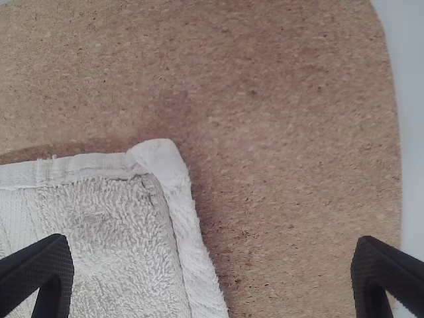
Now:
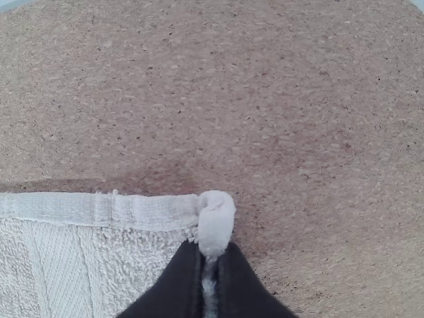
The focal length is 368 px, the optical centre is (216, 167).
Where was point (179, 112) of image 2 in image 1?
[104, 81]
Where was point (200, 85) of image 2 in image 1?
[119, 57]
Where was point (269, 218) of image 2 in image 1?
[187, 163]
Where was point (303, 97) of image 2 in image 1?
[207, 54]
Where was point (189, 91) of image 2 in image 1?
[110, 63]
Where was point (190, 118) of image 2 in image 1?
[113, 85]
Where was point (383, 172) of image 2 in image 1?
[295, 114]
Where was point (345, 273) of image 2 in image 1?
[268, 213]
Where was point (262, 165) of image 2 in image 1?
[175, 118]
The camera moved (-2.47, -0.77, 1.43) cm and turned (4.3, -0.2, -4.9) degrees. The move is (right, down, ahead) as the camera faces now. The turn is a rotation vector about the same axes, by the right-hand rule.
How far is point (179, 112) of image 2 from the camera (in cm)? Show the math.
In image 1: (104, 81)
Lens distortion: too large to triangulate
Depth by eye ≈ 10.3 cm
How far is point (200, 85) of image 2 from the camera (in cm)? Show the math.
In image 1: (119, 57)
Lens distortion: too large to triangulate
Depth by eye ≈ 10.2 cm
